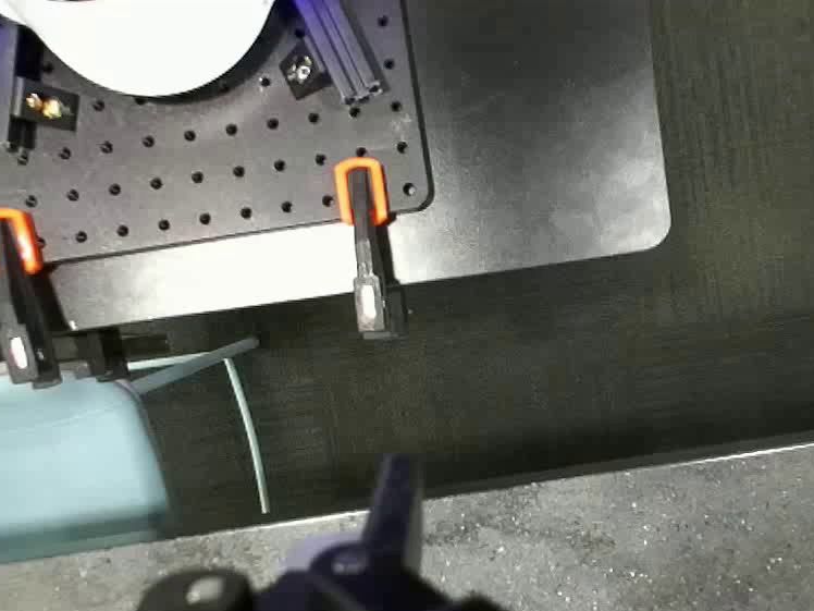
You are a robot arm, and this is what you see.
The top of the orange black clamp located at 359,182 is 30mm above the work surface.
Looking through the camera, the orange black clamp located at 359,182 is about 469mm away.
